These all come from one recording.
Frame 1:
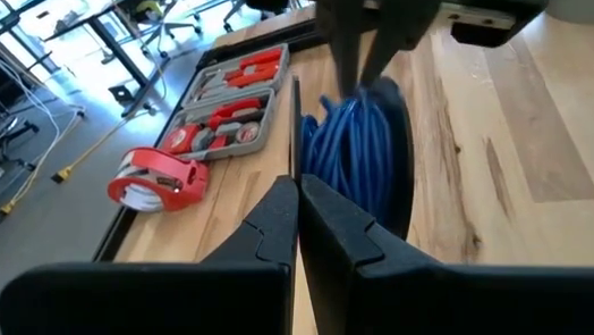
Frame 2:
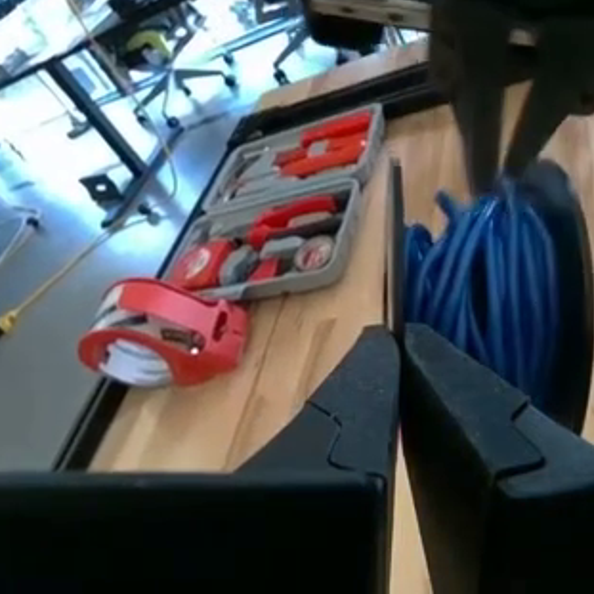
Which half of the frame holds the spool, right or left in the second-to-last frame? left
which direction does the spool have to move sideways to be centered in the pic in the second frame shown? right
